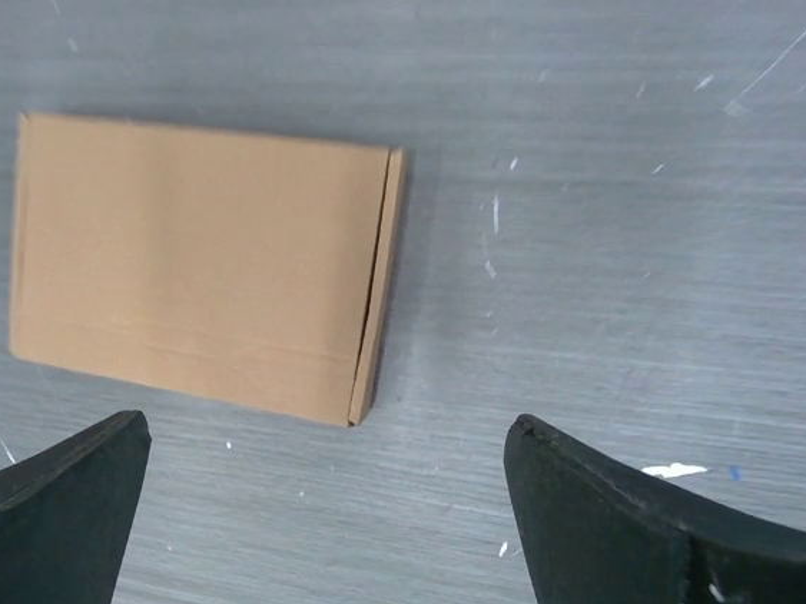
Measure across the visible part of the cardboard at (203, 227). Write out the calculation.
Actual span ≈ 13.1 cm
Endpoints: (186, 392), (214, 130)
Span in pixels = sqrt((214 - 186)^2 + (392 - 130)^2) = 263 px
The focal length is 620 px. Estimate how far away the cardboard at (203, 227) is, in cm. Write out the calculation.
Distance from the camera = focal length * actual span / span in pixels = 620 * 13.1 / 263 = 30.9 cm
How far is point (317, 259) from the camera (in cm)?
29.4
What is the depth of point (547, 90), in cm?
28.9
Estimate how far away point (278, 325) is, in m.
0.303
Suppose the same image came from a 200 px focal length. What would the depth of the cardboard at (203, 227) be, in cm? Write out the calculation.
Distance from the camera = focal length * actual span / span in pixels = 200 * 13.1 / 263 = 10.0 cm
